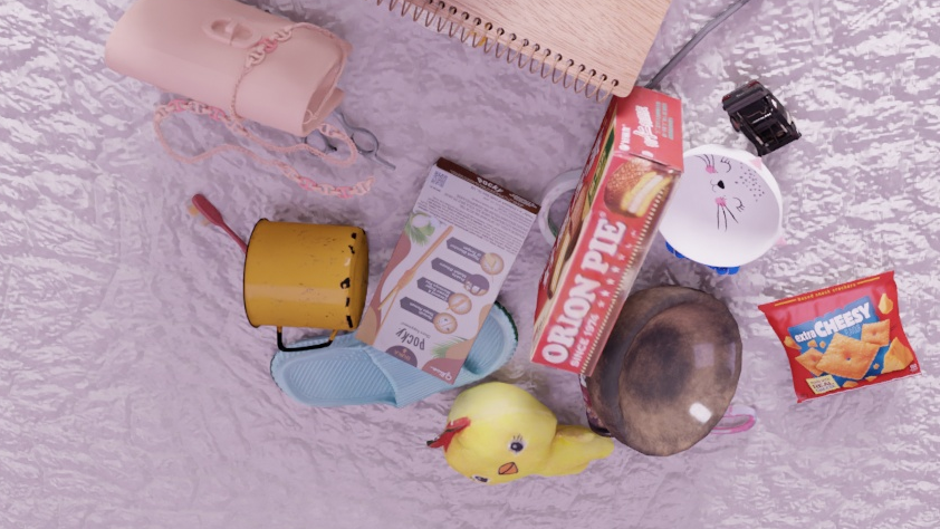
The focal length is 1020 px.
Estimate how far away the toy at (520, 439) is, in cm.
108.3
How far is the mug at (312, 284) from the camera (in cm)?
94.4
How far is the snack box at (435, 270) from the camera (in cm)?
93.4
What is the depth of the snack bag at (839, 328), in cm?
100.8
